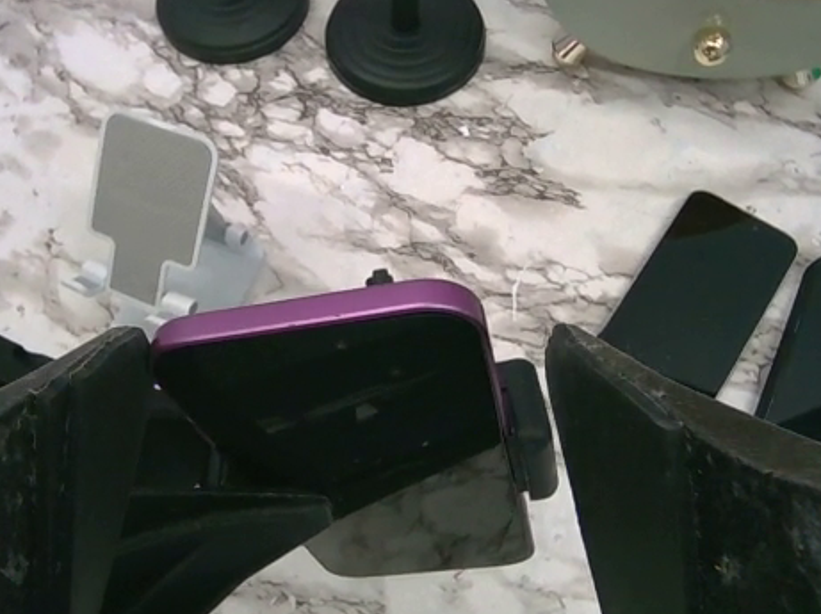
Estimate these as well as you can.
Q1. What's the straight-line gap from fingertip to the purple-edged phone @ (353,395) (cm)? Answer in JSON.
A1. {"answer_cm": 1.3}

